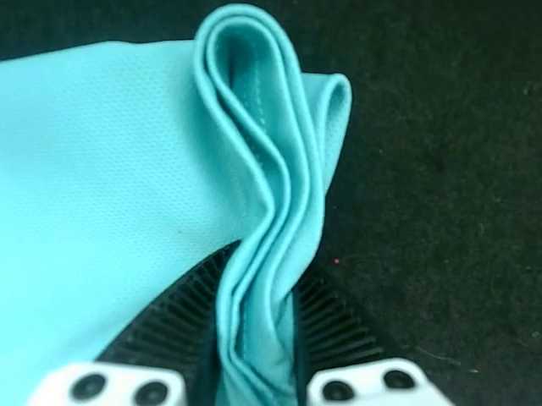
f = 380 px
Could you estimate how far the spot at pixel (49, 392) is from the camera?
(A) 0.8 inches
(B) 5.4 inches
(C) 1.5 inches
(D) 2.9 inches
=> D
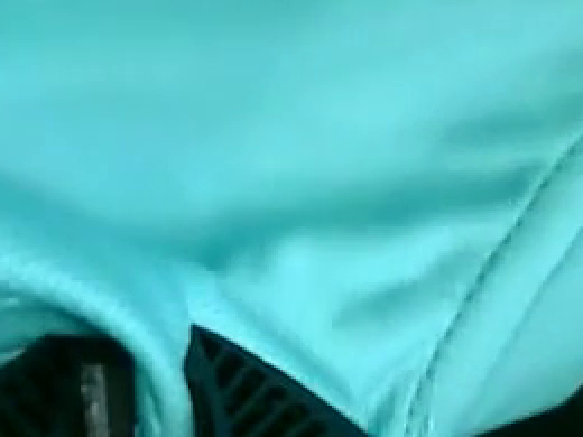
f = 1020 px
Could you estimate how far the spot at pixel (88, 128) is from the camera?
(A) 3.1 inches
(B) 5.4 inches
(C) 9.3 inches
(D) 16.2 inches
=> B
